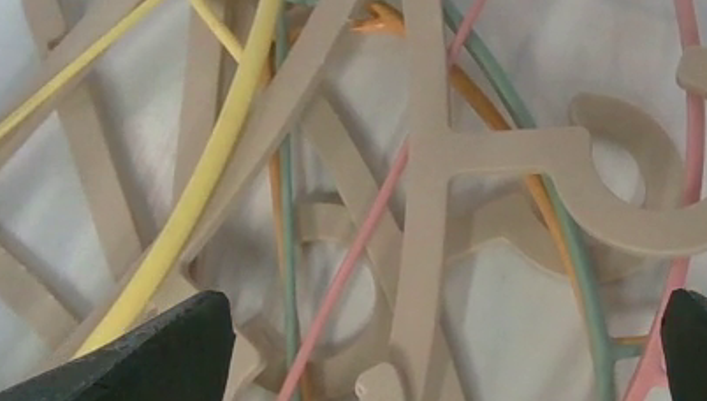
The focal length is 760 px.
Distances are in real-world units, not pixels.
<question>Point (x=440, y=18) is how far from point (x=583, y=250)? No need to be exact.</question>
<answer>roughly 4 inches</answer>
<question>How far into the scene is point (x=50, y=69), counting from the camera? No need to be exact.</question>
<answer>roughly 13 inches</answer>
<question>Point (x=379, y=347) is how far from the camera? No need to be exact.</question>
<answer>roughly 12 inches</answer>
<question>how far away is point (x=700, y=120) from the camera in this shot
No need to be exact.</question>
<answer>roughly 10 inches</answer>
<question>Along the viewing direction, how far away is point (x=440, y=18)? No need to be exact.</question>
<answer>roughly 12 inches</answer>
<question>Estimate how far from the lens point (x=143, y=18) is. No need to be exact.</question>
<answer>roughly 14 inches</answer>
